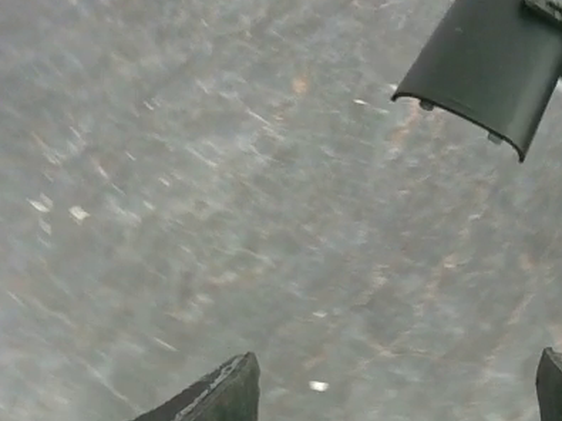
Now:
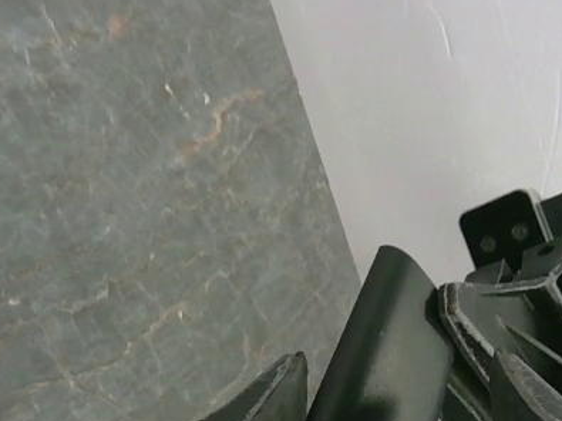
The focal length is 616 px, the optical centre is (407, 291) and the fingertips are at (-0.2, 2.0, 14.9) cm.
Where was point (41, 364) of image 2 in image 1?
[358, 348]
